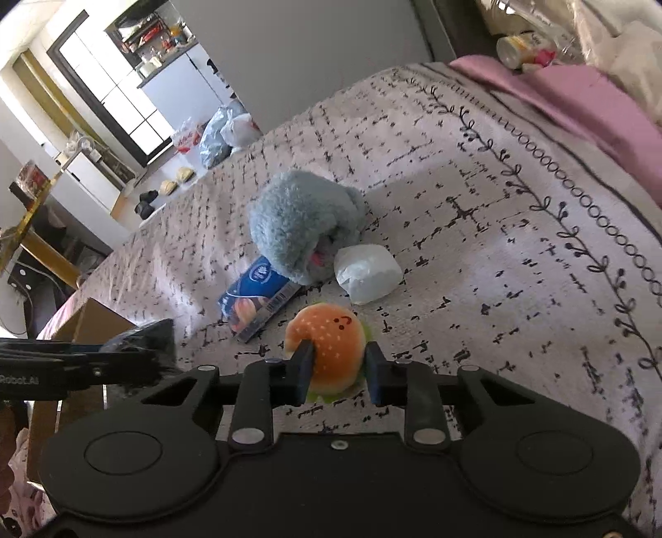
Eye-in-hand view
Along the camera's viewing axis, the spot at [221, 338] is 27 cm out.
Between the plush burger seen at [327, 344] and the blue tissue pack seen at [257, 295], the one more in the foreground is the plush burger.
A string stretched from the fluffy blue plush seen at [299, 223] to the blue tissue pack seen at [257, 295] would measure 8 cm.
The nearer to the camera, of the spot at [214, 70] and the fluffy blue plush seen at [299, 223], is the fluffy blue plush seen at [299, 223].
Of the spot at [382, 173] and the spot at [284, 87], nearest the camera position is the spot at [382, 173].
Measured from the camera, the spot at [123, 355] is 14 cm away.
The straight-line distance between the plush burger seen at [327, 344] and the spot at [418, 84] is 37 cm.
